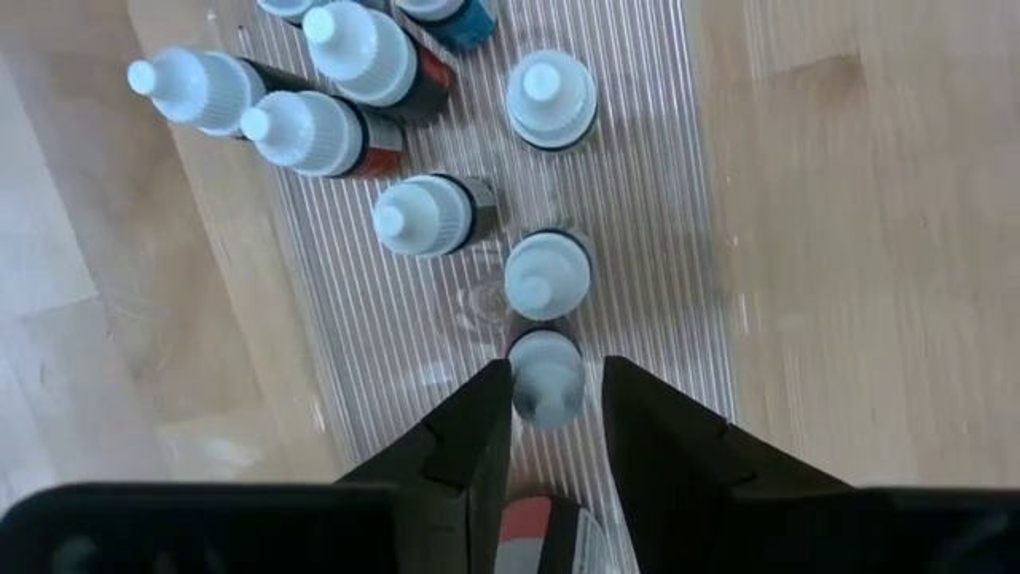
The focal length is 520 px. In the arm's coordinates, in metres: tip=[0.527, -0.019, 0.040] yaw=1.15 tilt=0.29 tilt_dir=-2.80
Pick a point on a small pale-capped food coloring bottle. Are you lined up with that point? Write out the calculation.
Small pale-capped food coloring bottle: pixel (547, 372)
Spot straight below the gripper: (562, 382)
Gap right in the image: about -0.002 m
Gap up in the image: about 0.005 m
Image right, in the arm's axes = (cos(yaw), sin(yaw)) = (cos(1.15), sin(1.15)) = (0.408, 0.913)
Image up, in the arm's axes = (-sin(yaw), cos(yaw)) = (-0.913, 0.408)
Move = gap right * image right + gap up * image up = -0.002 * (0.408, 0.913) + 0.005 * (-0.913, 0.408) = (-0.005, 0.000) m
Goal = tip + move = (0.527, -0.019) + (-0.005, 0.000) = (0.522, -0.019) m
Distance to move = sqrt((-0.005)^2 + 0.000^2) = 0.005 m
Lined up (within 0.02 m)? 0.005 < 0.02, so yes
